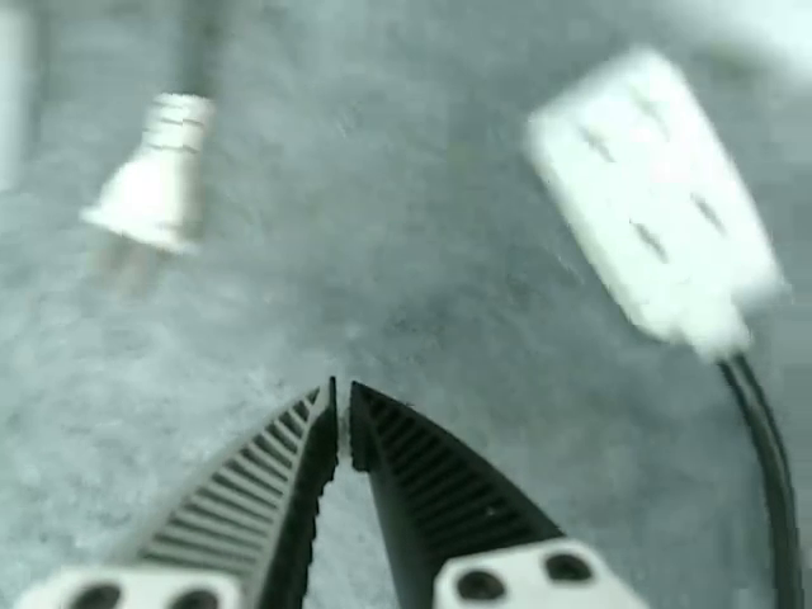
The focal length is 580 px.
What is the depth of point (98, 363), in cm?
14.2
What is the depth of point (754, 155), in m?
0.12
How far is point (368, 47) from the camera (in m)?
0.12
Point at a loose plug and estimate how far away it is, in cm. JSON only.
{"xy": [154, 190], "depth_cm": 12.7}
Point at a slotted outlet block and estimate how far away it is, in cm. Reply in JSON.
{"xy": [647, 204], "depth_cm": 10.8}
